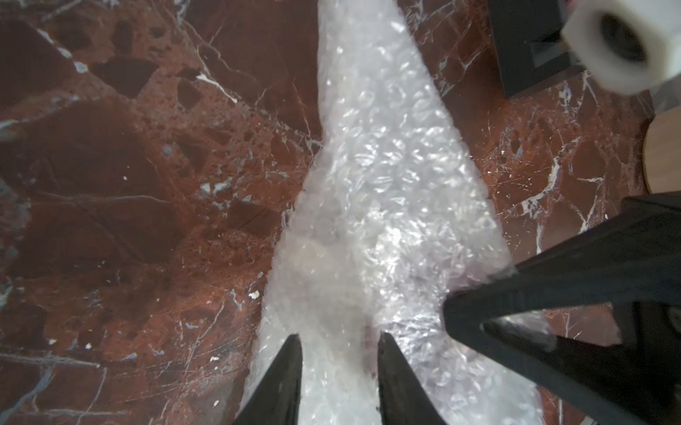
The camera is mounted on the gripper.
(1) How far would I have to move to get from the spot at pixel (263, 359) to the spot at pixel (550, 40) in a straight line, in cm?
Solution: 35.1 centimeters.
(2) How far would I have to move to get from the spot at pixel (112, 368) to the spot at pixel (252, 98) in a straight line, in cm?
Solution: 17.4 centimeters.
(3) How far would I have to move to get from the spot at pixel (123, 17) to the spot at pixel (581, 260) in a straight line, in cm?
Solution: 25.2 centimeters.
(4) So how far away from us is the spot at pixel (123, 17) in this picture, in cm?
Solution: 14.3 centimeters.
(5) Tell me the distance between the camera and the spot at pixel (202, 317). Answer in cm.
Solution: 15.0 centimeters.
(6) I'd like the distance from the camera to the spot at pixel (263, 359). Answer in cm.
Solution: 15.9 centimeters.
(7) Does the spot at pixel (252, 98) appear deeper in the image than the spot at pixel (550, 40)? Return a boolean.
Solution: False
